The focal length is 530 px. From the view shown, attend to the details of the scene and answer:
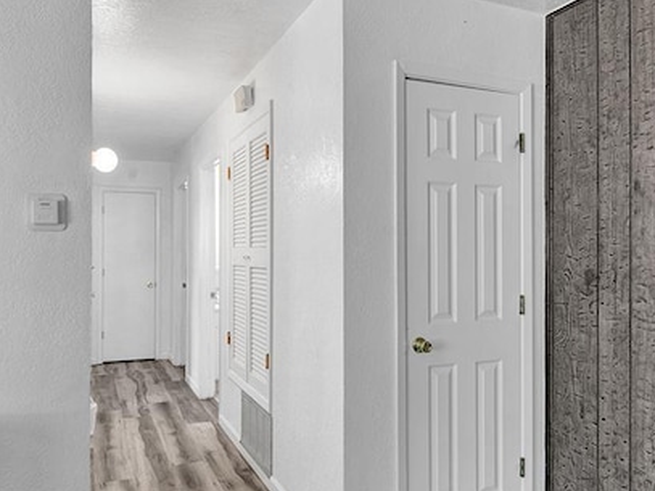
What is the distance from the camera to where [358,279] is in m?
2.20

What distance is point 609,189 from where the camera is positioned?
2.32 meters

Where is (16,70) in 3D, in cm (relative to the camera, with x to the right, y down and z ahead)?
(-101, -57, 168)

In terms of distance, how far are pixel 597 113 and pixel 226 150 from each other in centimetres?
255

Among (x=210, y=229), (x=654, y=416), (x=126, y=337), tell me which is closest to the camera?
(x=654, y=416)

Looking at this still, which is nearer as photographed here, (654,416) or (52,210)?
(52,210)

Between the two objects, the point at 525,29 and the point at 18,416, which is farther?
the point at 525,29

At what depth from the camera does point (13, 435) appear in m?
1.65

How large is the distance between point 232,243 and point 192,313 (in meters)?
1.65

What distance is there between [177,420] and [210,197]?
1.97 m

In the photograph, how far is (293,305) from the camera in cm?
271

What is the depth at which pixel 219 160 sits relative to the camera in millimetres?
4244

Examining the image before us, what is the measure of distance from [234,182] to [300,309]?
58.1 inches

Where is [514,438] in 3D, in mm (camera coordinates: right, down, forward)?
(867, 905, 2542)

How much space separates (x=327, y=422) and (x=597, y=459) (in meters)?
1.17

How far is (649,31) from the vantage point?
217cm

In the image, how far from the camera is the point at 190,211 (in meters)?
5.36

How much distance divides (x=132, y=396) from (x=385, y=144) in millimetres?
3796

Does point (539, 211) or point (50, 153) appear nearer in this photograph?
point (50, 153)

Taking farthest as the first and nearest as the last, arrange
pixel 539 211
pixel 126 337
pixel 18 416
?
pixel 126 337 > pixel 539 211 > pixel 18 416

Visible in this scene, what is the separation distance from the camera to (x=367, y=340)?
7.27 ft

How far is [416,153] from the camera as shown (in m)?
2.33

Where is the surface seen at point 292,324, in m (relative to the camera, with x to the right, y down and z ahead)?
(-0.19, 0.41, 2.72)
